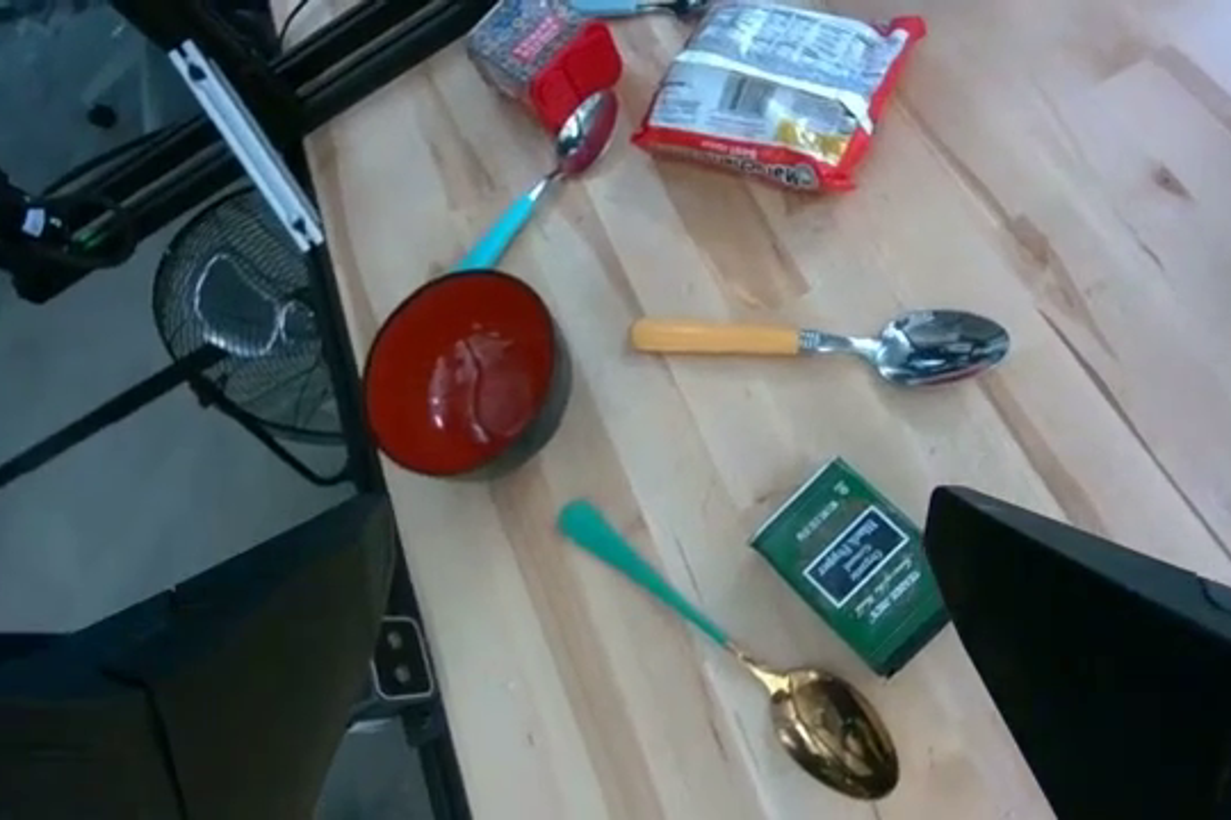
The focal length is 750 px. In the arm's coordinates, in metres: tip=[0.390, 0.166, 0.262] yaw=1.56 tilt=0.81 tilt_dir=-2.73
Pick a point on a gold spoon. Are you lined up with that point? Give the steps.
Gold spoon: at (833, 736)
Spot straight below the gripper: (856, 629)
Error right in the picture ≈ -0.015 m
Error up in the picture ≈ -0.042 m
Picture right, in the arm's axes = (cos(yaw), sin(yaw)) = (cos(1.56), sin(1.56)) = (0.011, 1.000)
Picture up, in the arm's axes = (-sin(yaw), cos(yaw)) = (-1.000, 0.011)
Move = error right × picture right + error up × picture up = -0.015 × (0.011, 1.000) + (-0.042) × (-1.000, 0.011) = (0.042, -0.015) m
Goal = tip + move = (0.390, 0.166) + (0.042, -0.015) = (0.432, 0.151) m
Distance to move = √(0.042² + (-0.015)²) = 0.045 m
Lined up (within 0.02 m)? 0.045 ≥ 0.02, so no
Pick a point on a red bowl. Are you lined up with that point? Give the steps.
Red bowl: at (468, 379)
Spot straight below the gripper: (856, 629)
Error right in the picture ≈ -0.191 m
Error up in the picture ≈ 0.139 m
Picture right, in the arm's axes = (cos(yaw), sin(yaw)) = (cos(1.56), sin(1.56)) = (0.011, 1.000)
Picture up, in the arm's axes = (-sin(yaw), cos(yaw)) = (-1.000, 0.011)
Move = error right × picture right + error up × picture up = -0.191 × (0.011, 1.000) + 0.139 × (-1.000, 0.011) = (-0.141, -0.189) m
Goal = tip + move = (0.390, 0.166) + (-0.141, -0.189) = (0.249, -0.023) m
Distance to move = √((-0.141)² + (-0.189)²) = 0.236 m
Lined up (within 0.02 m)? 0.236 ≥ 0.02, so no
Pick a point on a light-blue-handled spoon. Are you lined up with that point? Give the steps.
Light-blue-handled spoon: at (584, 135)
Spot straight below the gripper: (856, 629)
Error right in the picture ≈ -0.130 m
Error up in the picture ≈ 0.304 m
Picture right, in the arm's axes = (cos(yaw), sin(yaw)) = (cos(1.56), sin(1.56)) = (0.011, 1.000)
Picture up, in the arm's axes = (-sin(yaw), cos(yaw)) = (-1.000, 0.011)
Move = error right × picture right + error up × picture up = -0.130 × (0.011, 1.000) + 0.304 × (-1.000, 0.011) = (-0.305, -0.127) m
Goal = tip + move = (0.390, 0.166) + (-0.305, -0.127) = (0.085, 0.039) m
Distance to move = √((-0.305)² + (-0.127)²) = 0.330 m
Lined up (within 0.02 m)? 0.330 ≥ 0.02, so no
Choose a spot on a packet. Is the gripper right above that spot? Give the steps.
Packet: at (773, 94)
Spot straight below the gripper: (856, 629)
Error right in the picture ≈ -0.010 m
Error up in the picture ≈ 0.280 m
Picture right, in the arm's axes = (cos(yaw), sin(yaw)) = (cos(1.56), sin(1.56)) = (0.011, 1.000)
Picture up, in the arm's axes = (-sin(yaw), cos(yaw)) = (-1.000, 0.011)
Move = error right × picture right + error up × picture up = -0.010 × (0.011, 1.000) + 0.280 × (-1.000, 0.011) = (-0.280, -0.007) m
Goal = tip + move = (0.390, 0.166) + (-0.280, -0.007) = (0.110, 0.159) m
Distance to move = √((-0.280)² + (-0.007)²) = 0.280 m
Lined up (within 0.02 m)? 0.280 ≥ 0.02, so no
